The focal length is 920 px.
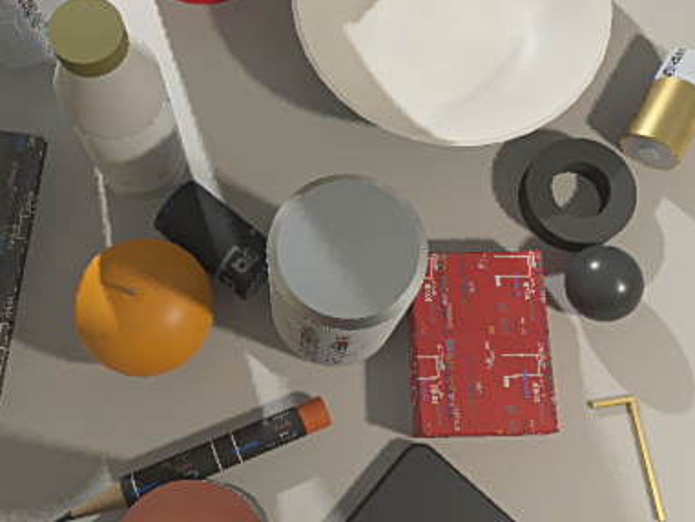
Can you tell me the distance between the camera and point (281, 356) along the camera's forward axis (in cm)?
48.4

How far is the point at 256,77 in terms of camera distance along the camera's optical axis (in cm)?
52.0

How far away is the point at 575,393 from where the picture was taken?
0.49m

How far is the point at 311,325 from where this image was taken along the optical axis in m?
0.38

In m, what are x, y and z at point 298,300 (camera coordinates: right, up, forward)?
(-0.020, -0.015, 0.368)

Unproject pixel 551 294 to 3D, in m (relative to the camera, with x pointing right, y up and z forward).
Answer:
(0.110, -0.018, 0.501)

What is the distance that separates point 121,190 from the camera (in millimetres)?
486

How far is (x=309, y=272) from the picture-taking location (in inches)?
14.57

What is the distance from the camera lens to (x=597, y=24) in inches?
19.53

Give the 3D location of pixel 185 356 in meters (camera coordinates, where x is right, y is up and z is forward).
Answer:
(-0.078, -0.046, 0.444)

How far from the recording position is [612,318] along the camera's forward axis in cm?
47.3

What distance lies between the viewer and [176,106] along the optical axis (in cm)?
51.3
